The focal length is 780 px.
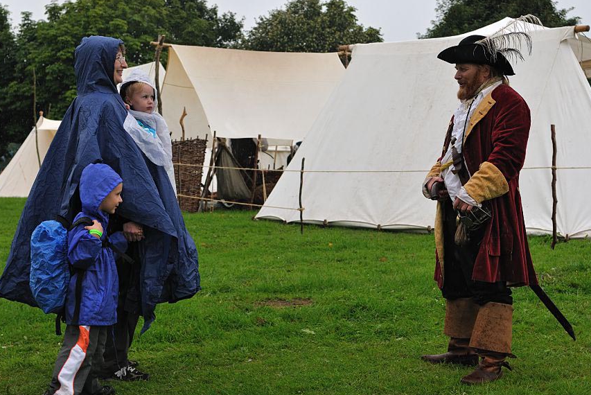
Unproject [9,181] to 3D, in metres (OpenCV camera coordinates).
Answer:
(-6.77, -0.37, 18.58)

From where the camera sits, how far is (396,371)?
3847 millimetres

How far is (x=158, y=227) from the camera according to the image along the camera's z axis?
3.45 metres

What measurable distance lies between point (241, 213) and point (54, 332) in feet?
26.0

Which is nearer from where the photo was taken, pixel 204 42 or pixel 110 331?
pixel 110 331

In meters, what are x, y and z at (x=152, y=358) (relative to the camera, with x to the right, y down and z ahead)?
(-0.79, 0.88, 4.29)

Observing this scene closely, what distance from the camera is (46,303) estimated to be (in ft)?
10.6

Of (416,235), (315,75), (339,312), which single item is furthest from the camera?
(315,75)

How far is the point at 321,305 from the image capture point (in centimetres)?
542

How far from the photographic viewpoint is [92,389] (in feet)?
11.4

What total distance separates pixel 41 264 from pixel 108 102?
31.2 inches

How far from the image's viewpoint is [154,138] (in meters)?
3.65

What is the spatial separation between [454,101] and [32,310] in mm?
6022

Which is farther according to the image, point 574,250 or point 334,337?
point 574,250

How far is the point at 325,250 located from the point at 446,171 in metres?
4.28

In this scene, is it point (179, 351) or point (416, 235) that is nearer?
point (179, 351)

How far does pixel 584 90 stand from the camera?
30.1 feet

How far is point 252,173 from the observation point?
45.9ft

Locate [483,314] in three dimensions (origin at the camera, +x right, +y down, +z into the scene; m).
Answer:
(0.90, 0.56, 3.69)

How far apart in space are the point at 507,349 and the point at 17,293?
224cm

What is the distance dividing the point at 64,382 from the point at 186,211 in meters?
10.1

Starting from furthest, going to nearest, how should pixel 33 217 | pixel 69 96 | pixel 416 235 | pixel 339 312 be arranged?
pixel 69 96, pixel 416 235, pixel 339 312, pixel 33 217

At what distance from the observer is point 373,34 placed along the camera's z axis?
31.8m
